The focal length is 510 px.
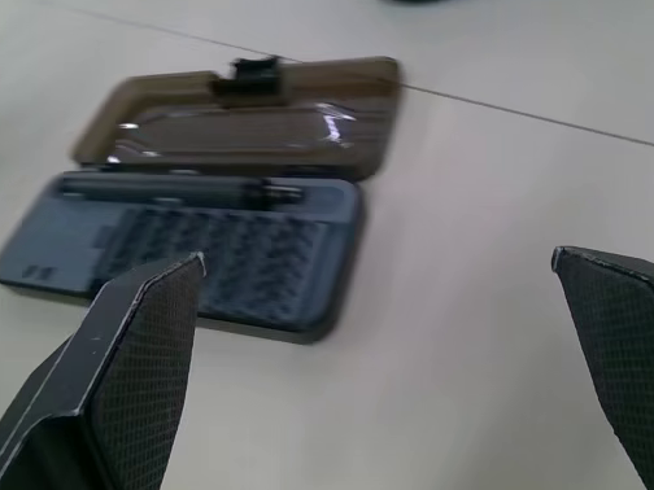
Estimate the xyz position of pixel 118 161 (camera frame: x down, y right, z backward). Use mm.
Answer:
(-54, -134, -323)

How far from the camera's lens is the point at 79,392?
0.058 m

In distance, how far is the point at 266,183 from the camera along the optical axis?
250 millimetres

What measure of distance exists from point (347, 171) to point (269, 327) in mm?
92

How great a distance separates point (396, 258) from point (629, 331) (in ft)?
0.479

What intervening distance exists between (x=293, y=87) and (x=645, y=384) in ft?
0.895

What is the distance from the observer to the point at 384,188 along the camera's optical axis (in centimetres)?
25.2

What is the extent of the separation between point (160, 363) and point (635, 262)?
0.078 metres

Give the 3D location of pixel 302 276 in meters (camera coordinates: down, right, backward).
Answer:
(0.014, -0.011, -0.221)

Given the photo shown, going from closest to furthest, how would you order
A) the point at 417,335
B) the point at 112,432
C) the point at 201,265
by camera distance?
the point at 112,432, the point at 201,265, the point at 417,335

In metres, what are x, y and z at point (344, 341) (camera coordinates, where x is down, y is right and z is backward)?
(0.039, 0.007, -0.207)

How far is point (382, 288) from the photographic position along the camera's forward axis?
217 mm

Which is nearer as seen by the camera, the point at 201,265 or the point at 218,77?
the point at 201,265

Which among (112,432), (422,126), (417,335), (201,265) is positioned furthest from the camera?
(422,126)

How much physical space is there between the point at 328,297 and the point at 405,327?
0.034 m

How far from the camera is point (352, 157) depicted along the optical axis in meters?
0.265

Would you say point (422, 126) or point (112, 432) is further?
point (422, 126)

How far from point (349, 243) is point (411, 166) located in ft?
0.187

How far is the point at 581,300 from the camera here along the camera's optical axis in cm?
9.5

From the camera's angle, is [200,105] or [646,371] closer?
[646,371]

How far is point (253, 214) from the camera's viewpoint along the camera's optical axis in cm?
24.6

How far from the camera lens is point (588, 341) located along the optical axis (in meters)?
0.093

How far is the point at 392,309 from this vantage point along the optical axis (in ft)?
0.690
